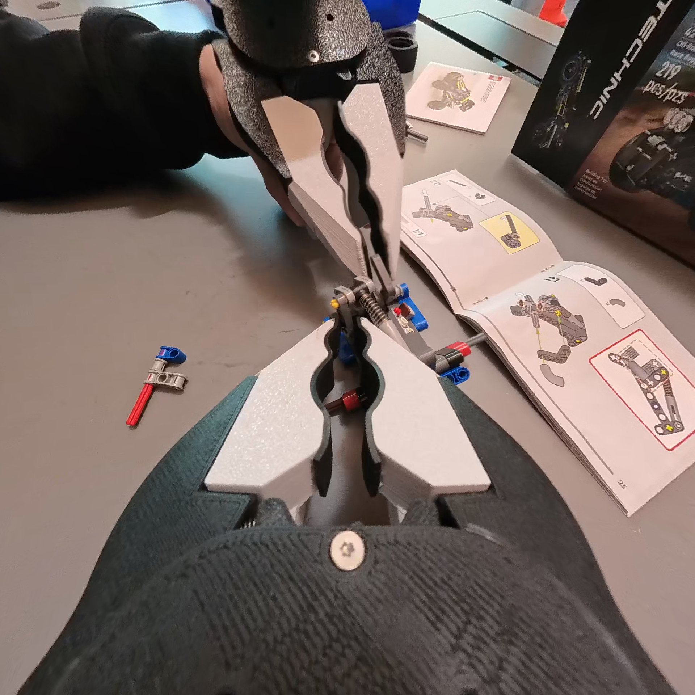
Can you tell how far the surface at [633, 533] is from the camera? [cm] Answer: 13.9 cm
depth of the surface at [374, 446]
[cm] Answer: 7.2 cm
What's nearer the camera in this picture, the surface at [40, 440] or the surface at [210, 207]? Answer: The surface at [40, 440]
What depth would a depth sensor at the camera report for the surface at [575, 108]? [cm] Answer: 22.5 cm
